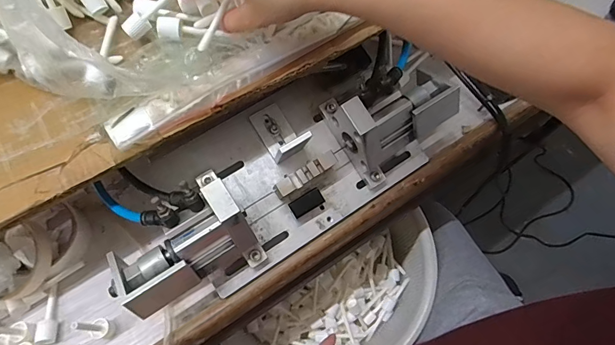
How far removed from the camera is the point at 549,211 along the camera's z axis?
44.17 inches

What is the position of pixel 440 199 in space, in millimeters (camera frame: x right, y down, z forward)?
(246, 50, 734)

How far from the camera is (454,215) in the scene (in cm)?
71.6

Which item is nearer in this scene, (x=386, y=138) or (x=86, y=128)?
(x=86, y=128)

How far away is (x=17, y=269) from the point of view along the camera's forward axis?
1.356 ft

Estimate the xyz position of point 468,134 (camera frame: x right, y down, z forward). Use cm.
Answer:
(20.1, -4.8, 49.7)

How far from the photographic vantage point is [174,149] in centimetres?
43.5

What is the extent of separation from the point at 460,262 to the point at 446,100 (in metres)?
0.291

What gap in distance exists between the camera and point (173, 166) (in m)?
0.425

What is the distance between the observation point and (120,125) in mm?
332

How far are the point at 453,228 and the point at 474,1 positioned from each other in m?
0.480

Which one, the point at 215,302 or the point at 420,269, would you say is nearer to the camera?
the point at 215,302

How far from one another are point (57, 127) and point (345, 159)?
283mm

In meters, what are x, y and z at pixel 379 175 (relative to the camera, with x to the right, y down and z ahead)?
(0.080, 0.003, 0.441)

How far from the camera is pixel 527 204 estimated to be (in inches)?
45.60

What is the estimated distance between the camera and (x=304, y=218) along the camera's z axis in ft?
1.428

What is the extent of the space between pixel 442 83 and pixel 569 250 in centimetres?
80.0

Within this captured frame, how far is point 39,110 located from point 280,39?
0.740 ft

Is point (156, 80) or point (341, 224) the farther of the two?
point (341, 224)

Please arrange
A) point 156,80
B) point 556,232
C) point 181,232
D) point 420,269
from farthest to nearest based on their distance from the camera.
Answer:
point 556,232, point 420,269, point 181,232, point 156,80

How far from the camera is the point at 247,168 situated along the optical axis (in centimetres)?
43.1

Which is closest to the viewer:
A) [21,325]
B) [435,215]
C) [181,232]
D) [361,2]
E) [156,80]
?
[361,2]

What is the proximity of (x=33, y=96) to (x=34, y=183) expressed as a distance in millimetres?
89
